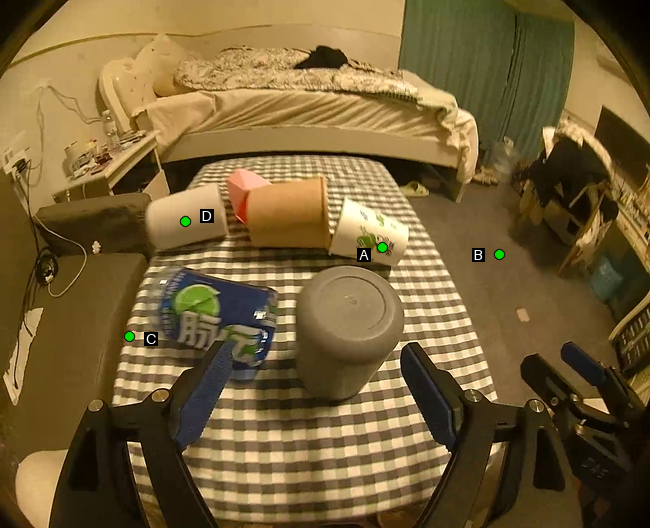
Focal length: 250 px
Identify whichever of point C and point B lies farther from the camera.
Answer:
Probably point B.
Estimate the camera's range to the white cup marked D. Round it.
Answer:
27 cm or so.
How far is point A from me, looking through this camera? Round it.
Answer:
27 cm or so.
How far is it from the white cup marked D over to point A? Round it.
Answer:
That's roughly 23 cm.
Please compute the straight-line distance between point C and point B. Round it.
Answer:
157 cm
